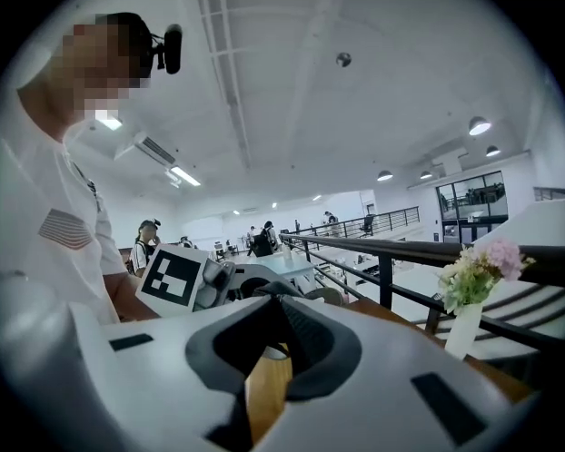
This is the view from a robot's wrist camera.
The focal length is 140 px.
please estimate depth for the surface at (257, 122)
Options: 0.84 m | 1.43 m | 2.46 m

2.46 m

Camera distance of the surface at (380, 153)?
Options: 7.86 m | 3.81 m

3.81 m

From the camera's viewpoint, is the surface at (225, 129) closer in than the surface at (376, 136)?
Options: Yes | No

Yes

Which sits in front relative to the camera, the surface at (348, 143) or the surface at (305, 165)?
Options: the surface at (348, 143) | the surface at (305, 165)

the surface at (348, 143)

Find the distance between the surface at (393, 135) and the camera.
Options: 2.88 m | 1.01 m | 4.84 m | 1.71 m

2.88 m

dist the surface at (393, 135) to the surface at (257, 122)?
Options: 7.99 m | 1.72 m | 17.23 m | 3.71 m

3.71 m

What's the distance between the surface at (380, 153) and the surface at (225, 129)?
Options: 4.71 m | 12.35 m | 20.00 m | 7.62 m

4.71 m

